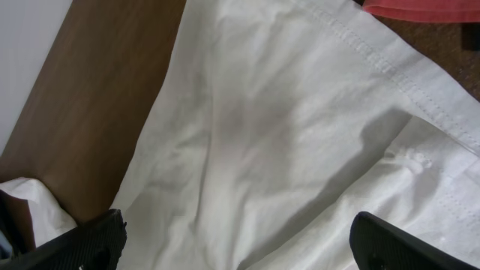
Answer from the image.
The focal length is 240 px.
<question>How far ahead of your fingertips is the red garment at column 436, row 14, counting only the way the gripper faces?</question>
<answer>Close to 7.1 centimeters.</answer>
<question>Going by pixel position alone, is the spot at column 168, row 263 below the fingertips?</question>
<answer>Yes.</answer>
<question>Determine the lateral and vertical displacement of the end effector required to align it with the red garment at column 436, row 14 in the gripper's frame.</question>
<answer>Go 10.4 centimeters right and 7.6 centimeters up.</answer>
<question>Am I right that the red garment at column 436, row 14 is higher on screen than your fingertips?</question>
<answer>Yes.</answer>
